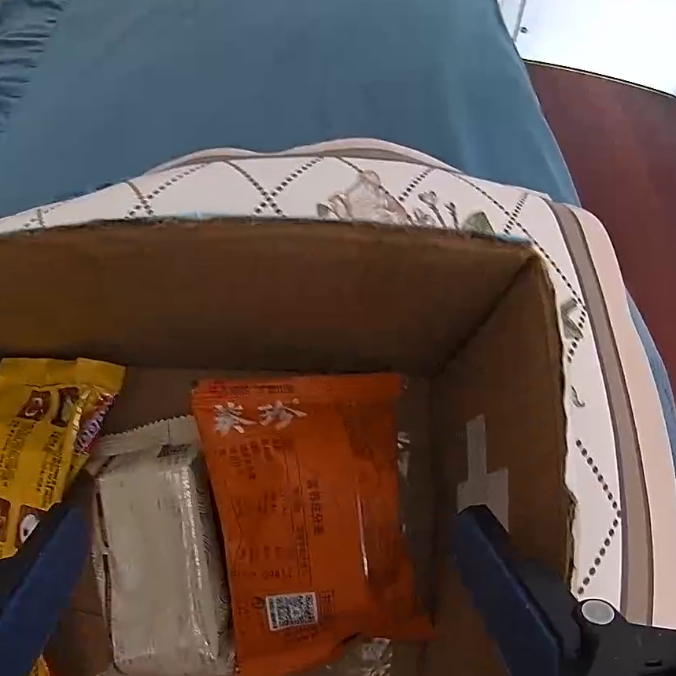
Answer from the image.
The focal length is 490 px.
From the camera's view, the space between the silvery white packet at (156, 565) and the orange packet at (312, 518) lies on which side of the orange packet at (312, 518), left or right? left
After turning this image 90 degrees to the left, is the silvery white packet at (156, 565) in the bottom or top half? bottom
